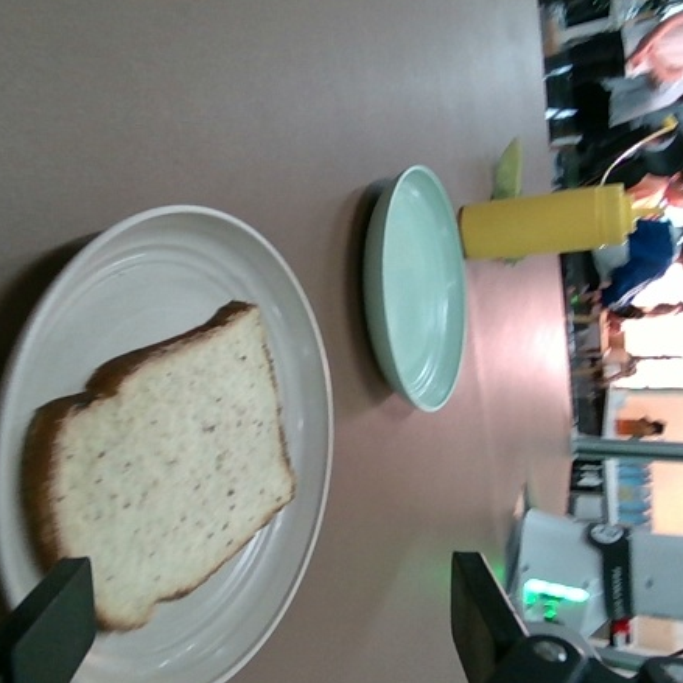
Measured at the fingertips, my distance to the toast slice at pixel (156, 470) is 10 centimetres.
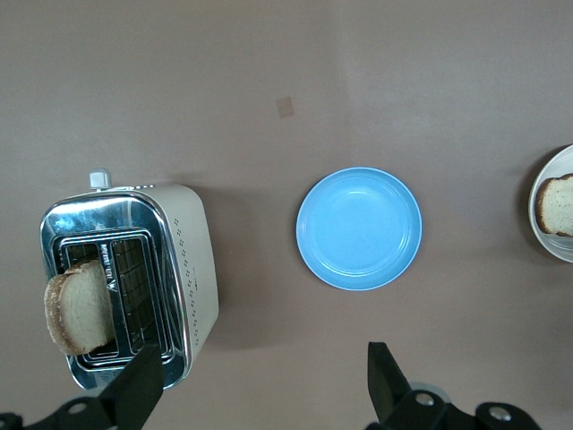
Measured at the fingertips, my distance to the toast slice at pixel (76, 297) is 31 centimetres.
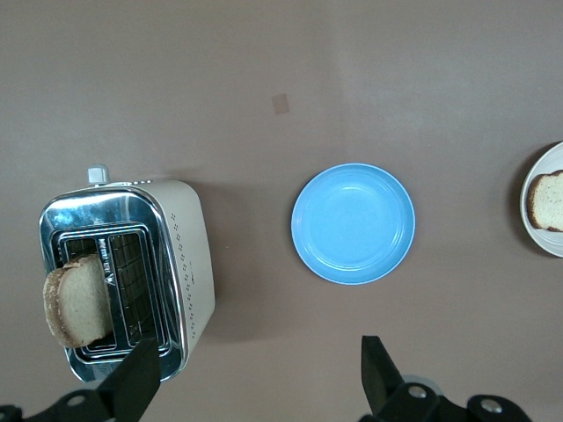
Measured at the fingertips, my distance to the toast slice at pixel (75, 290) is 31 centimetres.
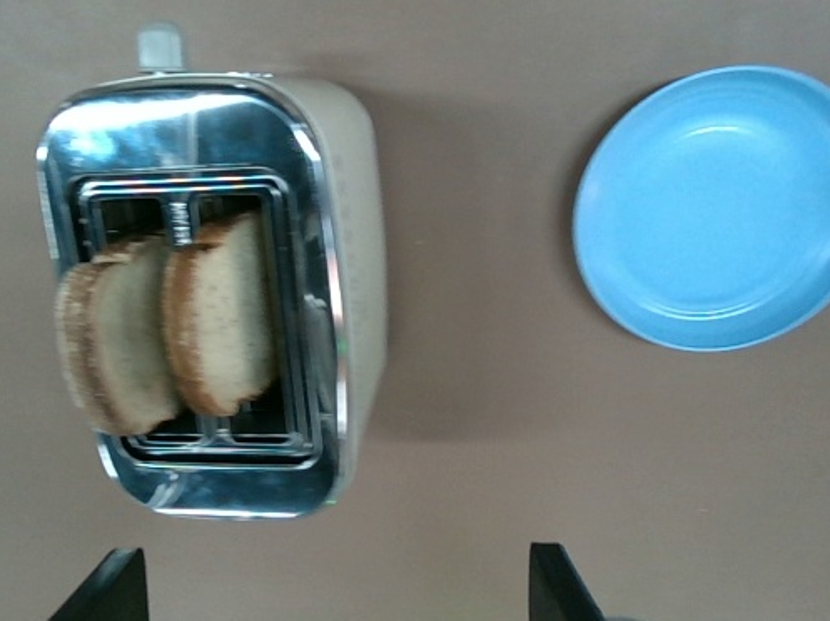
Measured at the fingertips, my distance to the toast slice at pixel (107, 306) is 20 centimetres.
